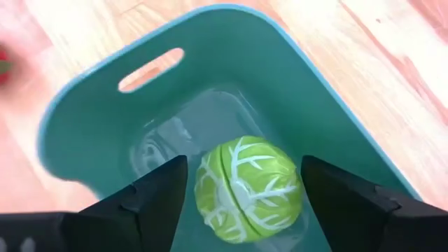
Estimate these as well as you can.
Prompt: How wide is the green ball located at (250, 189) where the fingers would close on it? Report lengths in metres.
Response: That'd be about 0.050 metres.

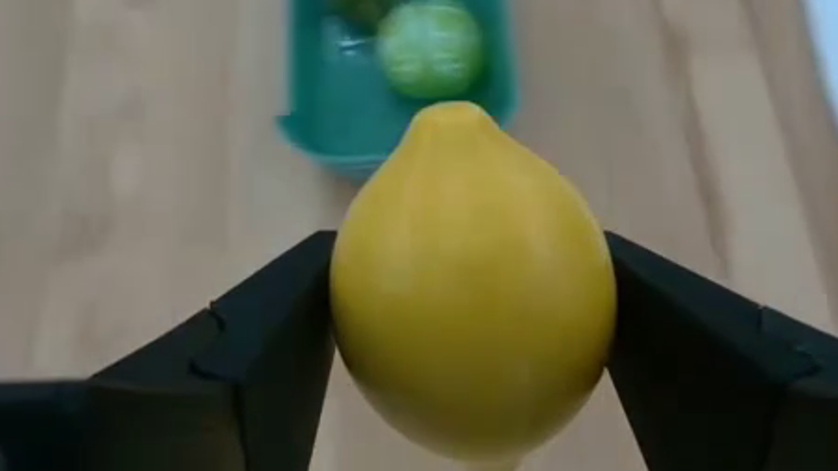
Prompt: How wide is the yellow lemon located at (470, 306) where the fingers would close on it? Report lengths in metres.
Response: That'd be about 0.045 metres.

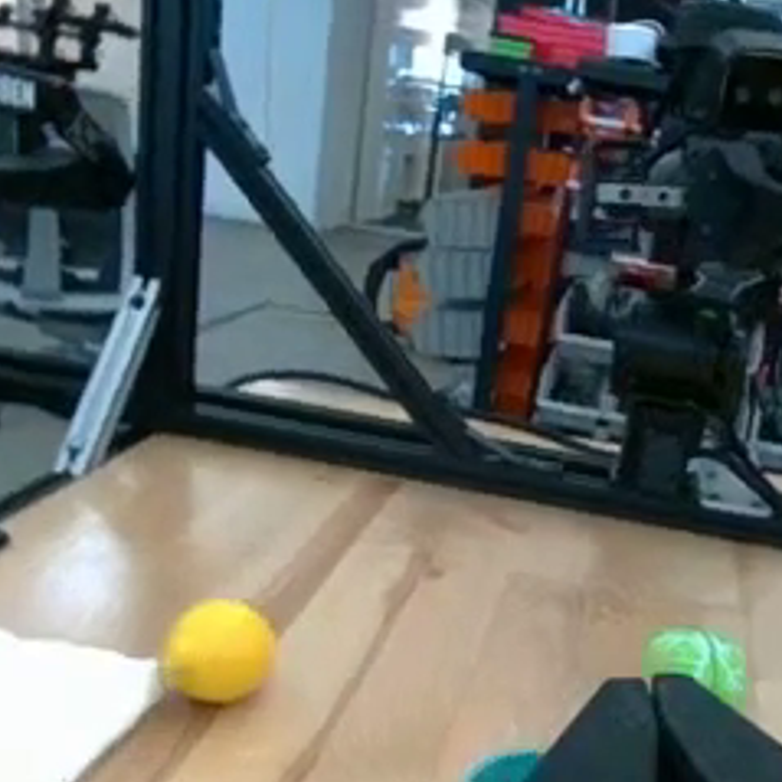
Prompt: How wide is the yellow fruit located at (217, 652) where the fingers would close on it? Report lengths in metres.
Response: That'd be about 0.043 metres.

